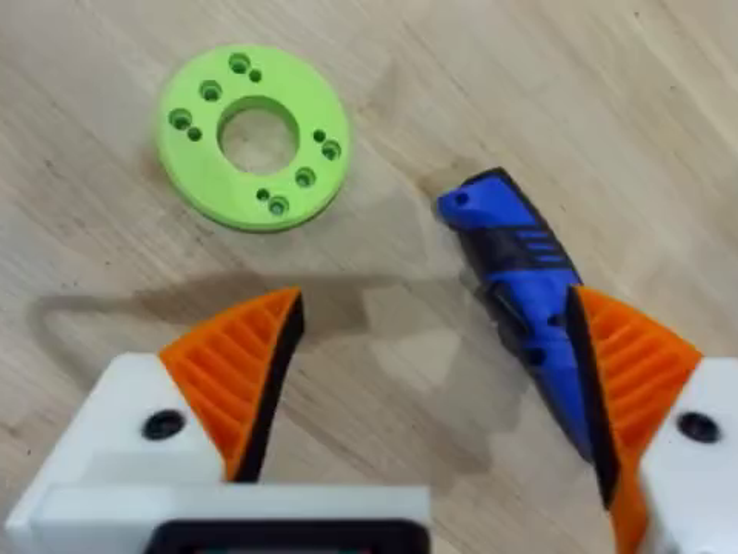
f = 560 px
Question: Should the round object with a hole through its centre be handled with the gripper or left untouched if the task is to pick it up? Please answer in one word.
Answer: Gripper

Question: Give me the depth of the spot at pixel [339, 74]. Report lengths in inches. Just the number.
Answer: 11.9

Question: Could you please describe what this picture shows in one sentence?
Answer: The picture shows a gripper with orange and black fingers above a light wooden surface, on which lie a green ring-shaped disc with several small holes and a blue and black handheld tool.

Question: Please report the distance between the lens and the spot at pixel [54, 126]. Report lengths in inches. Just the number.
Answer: 10.6

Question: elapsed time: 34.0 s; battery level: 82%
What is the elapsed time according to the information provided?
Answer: 34.0 s

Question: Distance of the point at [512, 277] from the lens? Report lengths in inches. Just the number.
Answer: 11.4

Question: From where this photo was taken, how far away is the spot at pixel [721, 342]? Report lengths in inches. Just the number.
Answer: 14.4

